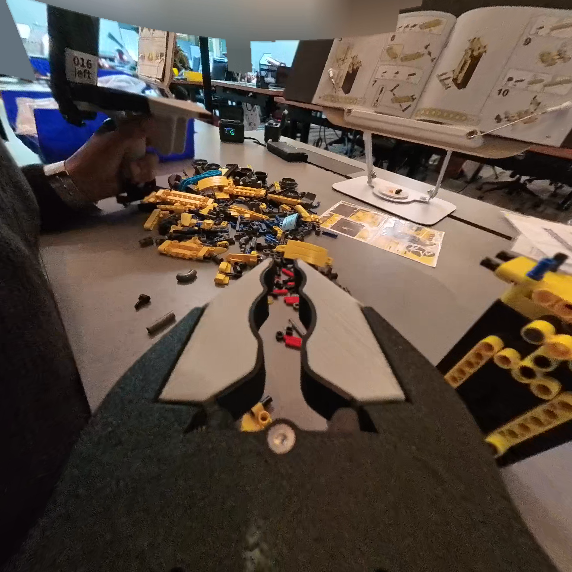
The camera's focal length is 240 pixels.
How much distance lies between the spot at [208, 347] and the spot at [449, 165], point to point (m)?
4.489 metres
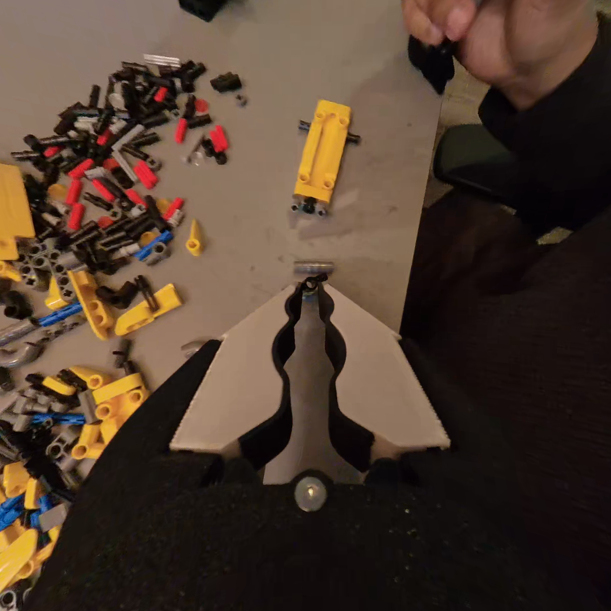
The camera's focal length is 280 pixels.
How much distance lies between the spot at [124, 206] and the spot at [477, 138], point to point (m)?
0.347 metres
